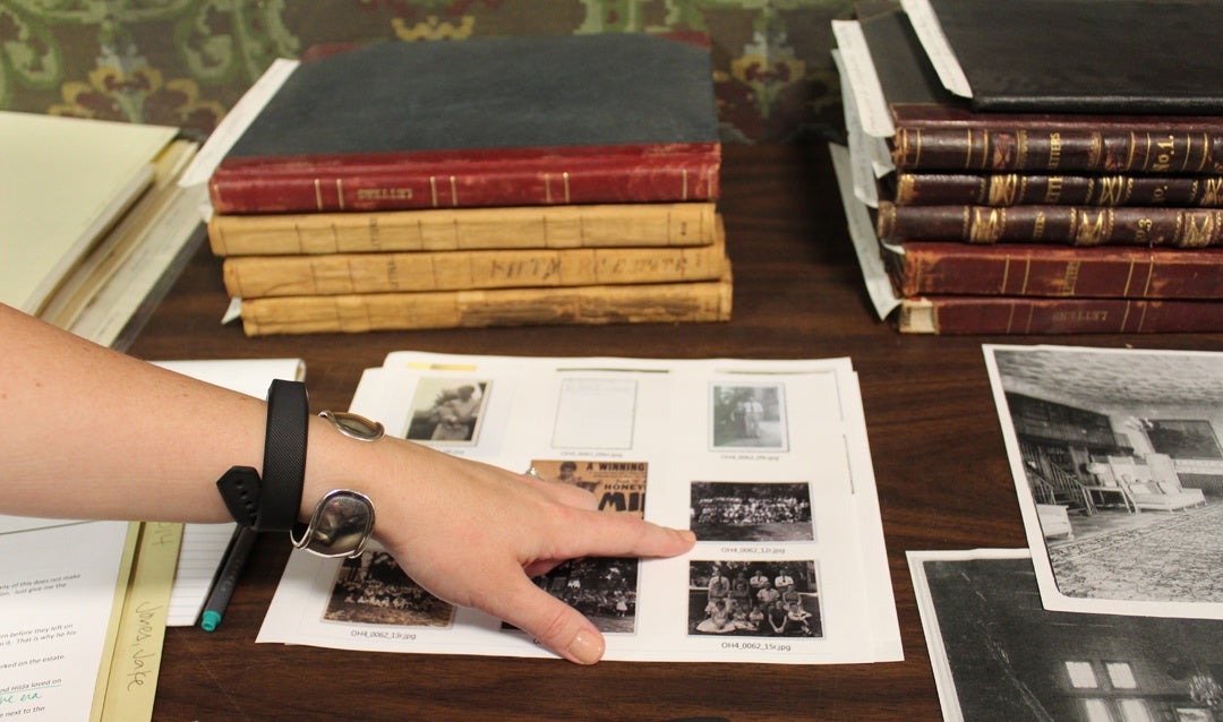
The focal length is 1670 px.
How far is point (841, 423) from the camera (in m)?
0.731
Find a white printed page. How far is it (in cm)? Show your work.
Position in the image: (659, 471)
Edges: (297, 553), (874, 509)
Size in the image = √((874 - 297)² + (553 - 509)²) = 579 px
Physical size ≈ 24.1 cm
Depth = focal length · physical size / size in the image = 1670 · 24.1 / 579 = 69.5 cm
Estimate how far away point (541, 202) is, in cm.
77.2
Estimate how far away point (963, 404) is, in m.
0.745
